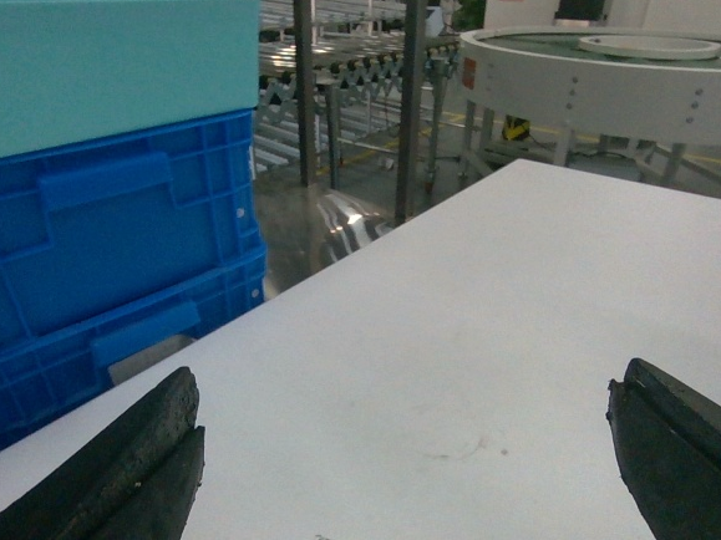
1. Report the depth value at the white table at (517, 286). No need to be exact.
611 mm
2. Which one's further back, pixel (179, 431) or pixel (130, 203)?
Pixel (130, 203)
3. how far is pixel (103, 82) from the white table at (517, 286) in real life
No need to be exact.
479 mm
